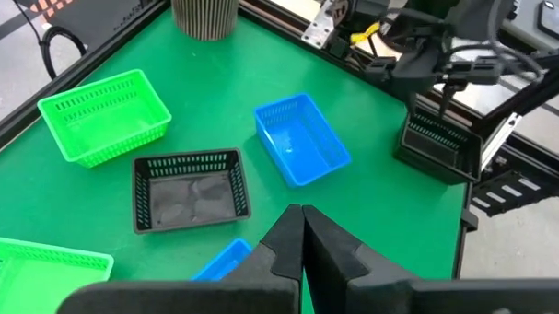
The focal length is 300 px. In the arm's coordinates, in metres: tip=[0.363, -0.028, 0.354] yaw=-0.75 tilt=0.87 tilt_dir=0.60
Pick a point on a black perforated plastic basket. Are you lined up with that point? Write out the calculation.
Black perforated plastic basket: at (189, 184)
Spot straight below the gripper: (216, 296)
Error right in the image: about -0.057 m
Error up in the image: about 0.160 m
Image right, in the arm's axes = (cos(yaw), sin(yaw)) = (cos(-0.75), sin(-0.75)) = (0.732, -0.682)
Image up, in the arm's axes = (-sin(yaw), cos(yaw)) = (0.682, 0.732)
Move = error right * image right + error up * image up = -0.057 * (0.732, -0.682) + 0.160 * (0.682, 0.732) = (0.067, 0.156) m
New position = tip + move = (0.363, -0.028) + (0.067, 0.156) = (0.430, 0.128) m
Distance to move = sqrt(0.067^2 + 0.156^2) = 0.170 m
Lined up (within 0.02 m)? 0.170 >= 0.02, so no
